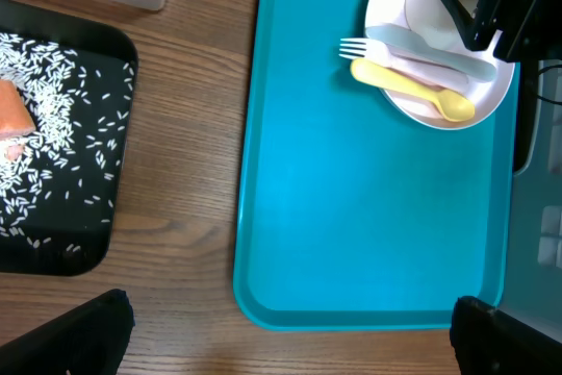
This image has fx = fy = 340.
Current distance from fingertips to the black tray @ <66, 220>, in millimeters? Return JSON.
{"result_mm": 256}
